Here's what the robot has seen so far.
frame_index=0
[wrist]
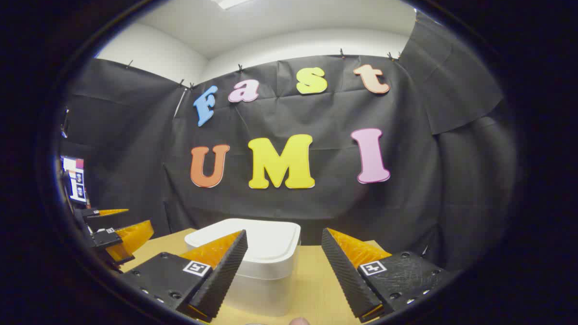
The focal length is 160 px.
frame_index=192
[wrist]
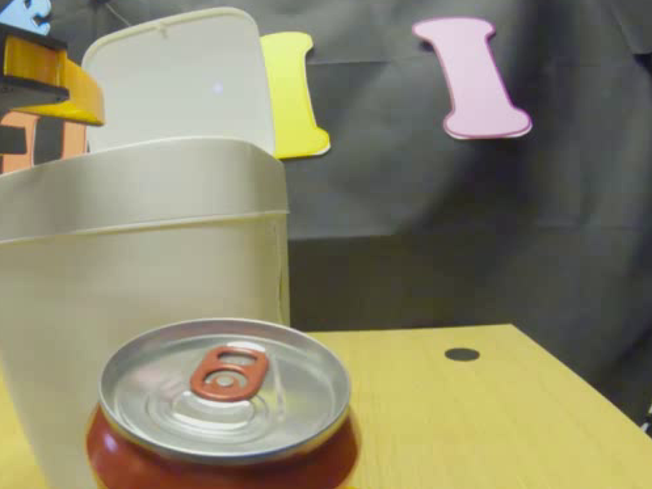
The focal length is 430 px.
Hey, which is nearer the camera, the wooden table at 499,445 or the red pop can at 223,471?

the red pop can

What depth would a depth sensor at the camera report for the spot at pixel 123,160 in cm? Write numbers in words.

eighteen centimetres

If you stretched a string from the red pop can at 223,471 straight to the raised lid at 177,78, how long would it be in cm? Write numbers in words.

forty centimetres

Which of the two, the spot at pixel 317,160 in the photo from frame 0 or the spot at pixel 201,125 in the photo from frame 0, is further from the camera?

the spot at pixel 201,125 in the photo from frame 0

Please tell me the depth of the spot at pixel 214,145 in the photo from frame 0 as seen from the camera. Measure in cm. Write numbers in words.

eighty-nine centimetres

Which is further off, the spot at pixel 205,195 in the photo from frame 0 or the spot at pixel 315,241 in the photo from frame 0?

the spot at pixel 205,195 in the photo from frame 0

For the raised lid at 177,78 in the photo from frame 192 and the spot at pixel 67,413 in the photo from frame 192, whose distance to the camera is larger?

the raised lid at 177,78 in the photo from frame 192

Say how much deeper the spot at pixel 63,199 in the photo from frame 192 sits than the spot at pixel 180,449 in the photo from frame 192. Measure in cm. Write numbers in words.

twelve centimetres

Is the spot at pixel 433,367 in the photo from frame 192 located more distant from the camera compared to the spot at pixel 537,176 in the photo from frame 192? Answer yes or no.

no

